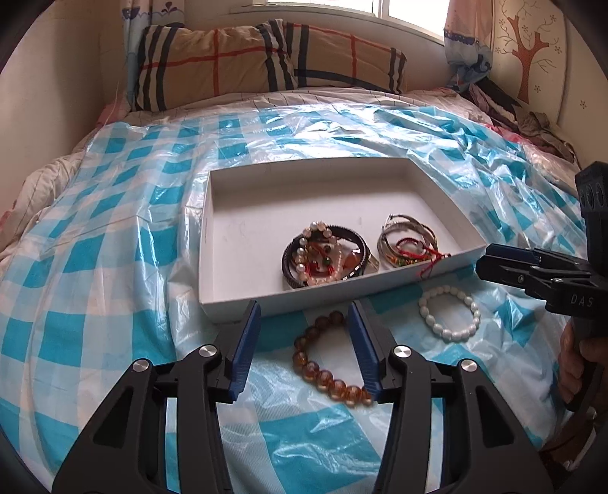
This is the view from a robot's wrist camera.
1. Estimate the distance between the camera and the plaid pillow at x=243, y=61. I need it in metres. Answer in a sentence.
The range from the camera to the plaid pillow at x=243, y=61 is 0.635 metres.
2. how far away is the plaid pillow at x=243, y=61 from the white shallow box at x=262, y=212
I need it in metres. Answer in a sentence.
The plaid pillow at x=243, y=61 lies at a distance from the white shallow box at x=262, y=212 of about 0.758 metres.
3. Tell me the distance from the viewpoint to the spot at x=177, y=120. I need it in metres. Answer in a sentence.
The distance from the camera to the spot at x=177, y=120 is 0.577 metres.
4. Looking at this photo, what's the depth of the crinkled blue-and-white checked plastic sheet at x=113, y=258, in metres? Answer in a sentence.
The camera's distance to the crinkled blue-and-white checked plastic sheet at x=113, y=258 comes out to 0.194 metres.
